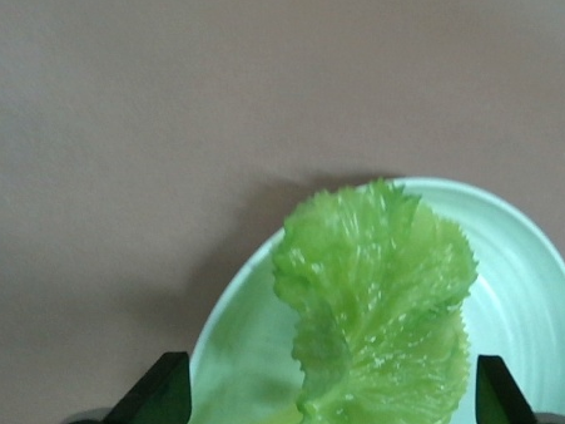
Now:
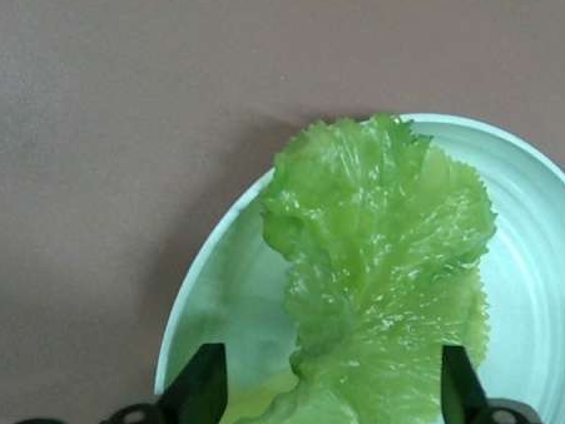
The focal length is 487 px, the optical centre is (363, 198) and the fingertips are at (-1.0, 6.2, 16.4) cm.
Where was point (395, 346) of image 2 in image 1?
[385, 382]
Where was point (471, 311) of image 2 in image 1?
[454, 350]
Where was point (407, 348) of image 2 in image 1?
[397, 383]
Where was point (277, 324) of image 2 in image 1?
[285, 367]
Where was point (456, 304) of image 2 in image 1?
[440, 343]
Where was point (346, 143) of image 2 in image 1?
[346, 209]
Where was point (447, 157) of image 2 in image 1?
[434, 214]
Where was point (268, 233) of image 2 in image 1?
[279, 289]
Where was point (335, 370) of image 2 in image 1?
[332, 403]
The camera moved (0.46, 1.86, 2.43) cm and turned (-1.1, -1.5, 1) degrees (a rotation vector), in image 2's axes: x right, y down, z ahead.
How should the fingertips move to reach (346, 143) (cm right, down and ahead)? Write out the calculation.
In image 1: (346, 209)
Lens distortion: small
Without the rotation = (346, 209) rotated by (1.1, 1.5, -1) degrees = (359, 200)
Parallax in y = 200 − 143 = 57 px
Pixels from centre = 200 − 198 = 2 px
Depth = (focal length × move down − pixels from centre × move ahead) ÷ parallax = (487 × 1.86 − 2 × 2.43) ÷ 57 = (905.82 − 4.86) ÷ 57 = 900.96 ÷ 57 = 15.8 cm
Right of the camera = (x − centre x) × depth ÷ focal length = (346 − 363) × 15.8 ÷ 487 = -0.6 cm
Down from the camera = (y − centre y) × depth ÷ focal length = (143 − 198) × 15.8 ÷ 487 = -1.8 cm
From the fingertips = (right, down, depth) − fingertips = (-0.6, -1.8, 15.8) − (-1.0, 6.2, 16.4) = (0.4, -8.0, -0.6) cm
Is that point where the fingertips would close? no
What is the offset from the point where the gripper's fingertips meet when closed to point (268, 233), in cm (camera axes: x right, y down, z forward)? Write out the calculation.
In image 1: (279, 289)
Lens distortion: small
Without the rotation = (279, 289) rotated by (1.1, 1.5, -1) degrees = (294, 280)
Parallax in y = 280 − 233 = 47 px
Pixels from centre = 280 − 198 = 82 px
Depth = (focal length × move down − pixels from centre × move ahead) ÷ parallax = (487 × 1.86 − 82 × 2.43) ÷ 47 = (905.82 − 199.26) ÷ 47 = 706.56 ÷ 47 = 15.0 cm
Right of the camera = (x − centre x) × depth ÷ focal length = (268 − 363) × 15.0 ÷ 487 = -2.9 cm
Down from the camera = (y − centre y) × depth ÷ focal length = (233 − 198) × 15.0 ÷ 487 = 1.1 cm
From the fingertips = (right, down, depth) − fingertips = (-2.9, 1.1, 15.0) − (-1.0, 6.2, 16.4) = (-1.9, -5.1, -1.4) cm
Is that point where the fingertips would close? no
